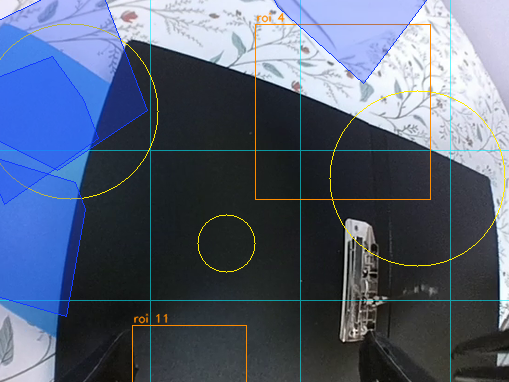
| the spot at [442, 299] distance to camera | 27.9 centimeters |
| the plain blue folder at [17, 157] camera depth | 15.9 centimeters |
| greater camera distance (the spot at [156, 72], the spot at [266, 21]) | The spot at [266, 21] |
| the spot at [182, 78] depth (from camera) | 22.1 centimeters |
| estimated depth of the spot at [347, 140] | 27.7 centimeters |
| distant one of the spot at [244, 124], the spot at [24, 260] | The spot at [244, 124] |
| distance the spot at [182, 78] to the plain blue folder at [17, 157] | 12.9 centimeters |
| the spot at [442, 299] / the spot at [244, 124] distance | 26.6 centimeters |
